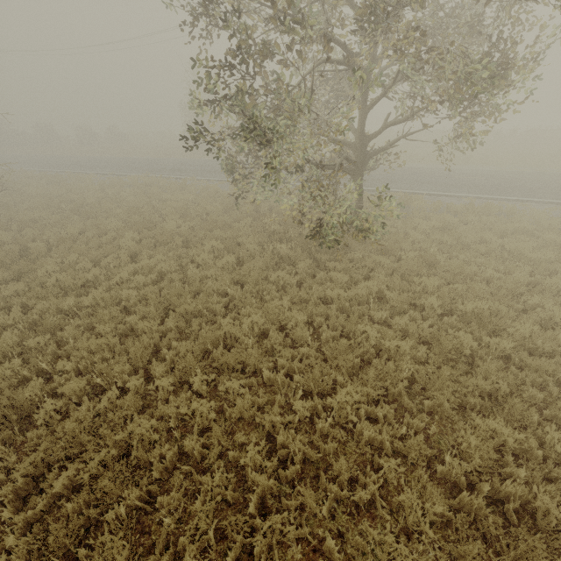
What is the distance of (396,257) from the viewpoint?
371 inches

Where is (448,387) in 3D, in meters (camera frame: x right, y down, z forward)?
(3.19, 2.02, 5.32)

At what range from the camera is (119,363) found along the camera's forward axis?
235 inches

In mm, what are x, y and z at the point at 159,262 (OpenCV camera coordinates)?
(-4403, -652, 10172)

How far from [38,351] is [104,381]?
2.34m

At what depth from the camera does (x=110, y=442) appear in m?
4.22

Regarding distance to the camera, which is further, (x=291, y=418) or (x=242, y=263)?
(x=242, y=263)

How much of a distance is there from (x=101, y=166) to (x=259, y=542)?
2986 cm

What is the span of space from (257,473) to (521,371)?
220 inches

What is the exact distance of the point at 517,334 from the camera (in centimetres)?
611

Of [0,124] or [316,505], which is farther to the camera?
[0,124]

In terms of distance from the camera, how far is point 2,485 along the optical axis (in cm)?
410

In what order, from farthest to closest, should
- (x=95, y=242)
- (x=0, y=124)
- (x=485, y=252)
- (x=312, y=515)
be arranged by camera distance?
(x=0, y=124)
(x=95, y=242)
(x=485, y=252)
(x=312, y=515)

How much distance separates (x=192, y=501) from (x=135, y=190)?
17916 mm

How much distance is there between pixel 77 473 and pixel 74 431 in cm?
80

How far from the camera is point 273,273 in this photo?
8.60m

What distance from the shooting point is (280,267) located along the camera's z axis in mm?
9281

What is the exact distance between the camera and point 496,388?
514 cm

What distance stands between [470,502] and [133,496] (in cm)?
448

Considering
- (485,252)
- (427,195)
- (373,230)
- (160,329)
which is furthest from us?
(427,195)

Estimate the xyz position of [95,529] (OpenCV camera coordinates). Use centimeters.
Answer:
(-248, 335, 377)

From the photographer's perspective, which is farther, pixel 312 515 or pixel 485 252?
pixel 485 252

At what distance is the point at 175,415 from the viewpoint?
14.9ft
